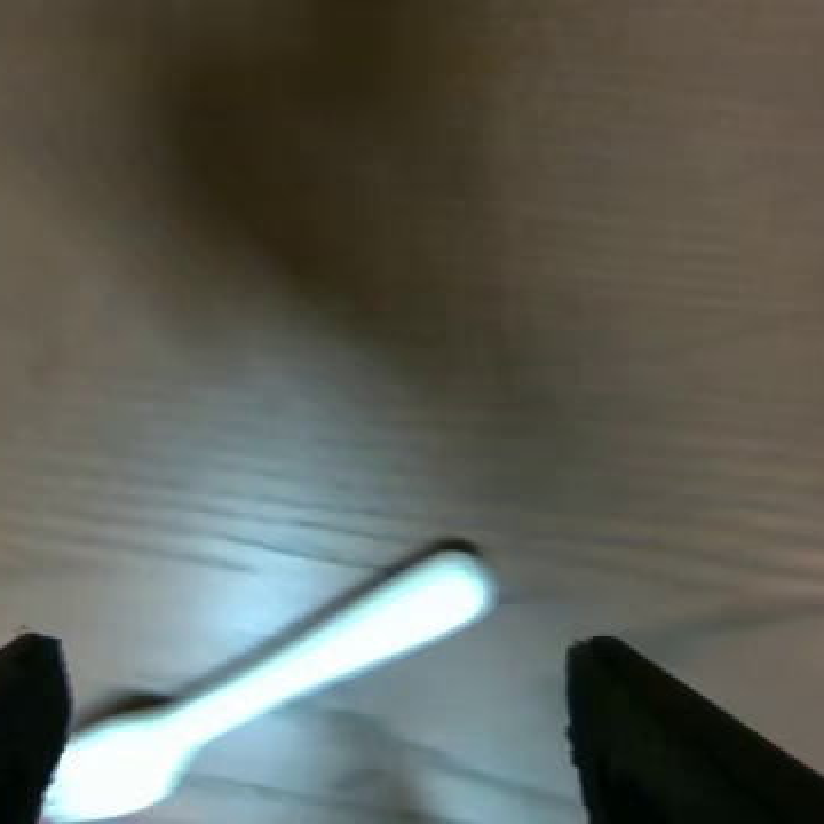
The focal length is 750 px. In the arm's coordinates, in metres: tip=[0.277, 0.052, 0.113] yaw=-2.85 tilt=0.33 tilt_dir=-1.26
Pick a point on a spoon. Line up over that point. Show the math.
Spoon: pixel (124, 763)
Where the gripper would land: (305, 474)
Gap right in the picture ~ -0.056 m
Gap up in the picture ~ -0.092 m
Picture right, in the arm's axes = (cos(yaw), sin(yaw)) = (cos(-2.85), sin(-2.85)) = (-0.958, -0.287)
Picture up, in the arm's axes = (-sin(yaw), cos(yaw)) = (0.287, -0.958)
Move = gap right * picture right + gap up * picture up = -0.056 * (-0.958, -0.287) + (-0.092) * (0.287, -0.958) = (0.027, 0.104) m
Goal = tip + move = (0.277, 0.052) + (0.027, 0.104) = (0.304, 0.156) m
Length of the move = sqrt(0.027**2 + 0.104**2) = 0.107 m
Lined up to begin with (within 0.02 m)? 0.107 >= 0.02, so no
